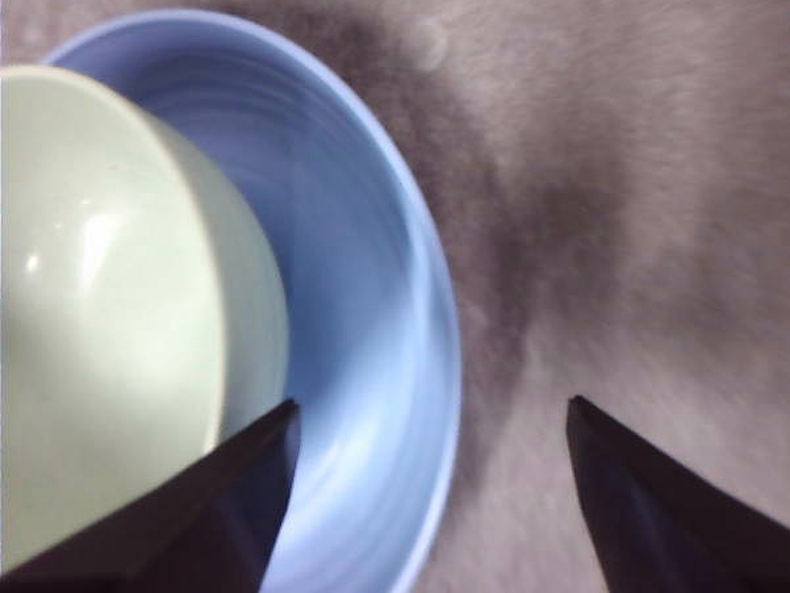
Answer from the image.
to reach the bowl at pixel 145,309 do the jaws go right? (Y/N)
N
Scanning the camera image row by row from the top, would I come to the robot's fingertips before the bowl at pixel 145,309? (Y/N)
N
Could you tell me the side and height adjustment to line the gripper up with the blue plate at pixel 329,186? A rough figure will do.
left 3 centimeters, up 3 centimeters
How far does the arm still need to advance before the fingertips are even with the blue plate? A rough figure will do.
approx. 7 centimeters
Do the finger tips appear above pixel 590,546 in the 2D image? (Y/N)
Y
